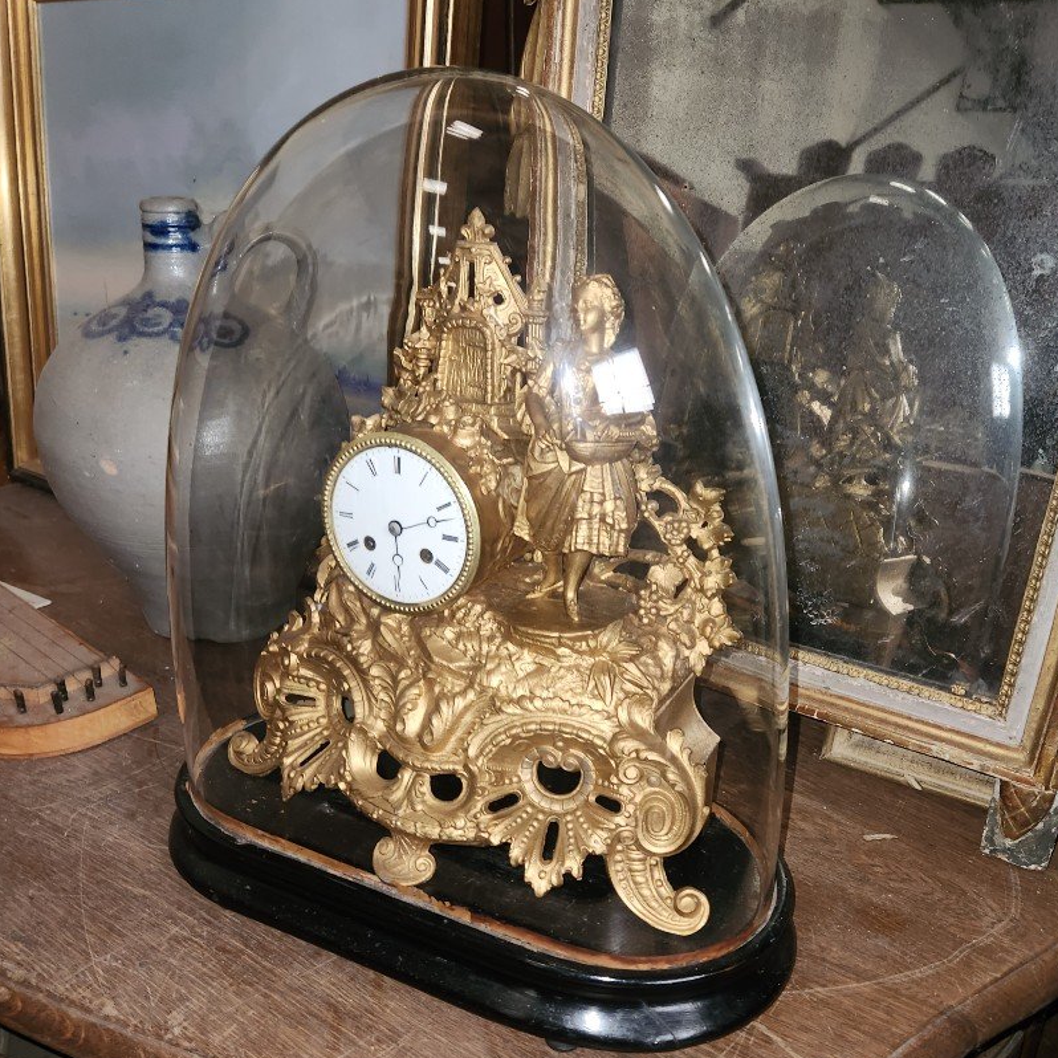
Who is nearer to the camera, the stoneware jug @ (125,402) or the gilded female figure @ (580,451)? The closer one is the gilded female figure.
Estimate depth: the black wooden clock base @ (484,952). I'd estimate 77.6 centimeters.
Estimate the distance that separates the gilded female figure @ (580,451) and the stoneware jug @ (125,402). Around 40.3 centimeters, point to point.
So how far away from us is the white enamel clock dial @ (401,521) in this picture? 78.0 centimeters, roughly.
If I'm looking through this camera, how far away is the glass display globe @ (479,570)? I'd estimate 78.0 centimeters.
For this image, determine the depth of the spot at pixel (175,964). It's 79.7 centimeters away.
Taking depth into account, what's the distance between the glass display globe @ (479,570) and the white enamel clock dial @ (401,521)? approx 4.7 centimeters
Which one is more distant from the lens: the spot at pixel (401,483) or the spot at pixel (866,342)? It would be the spot at pixel (866,342).
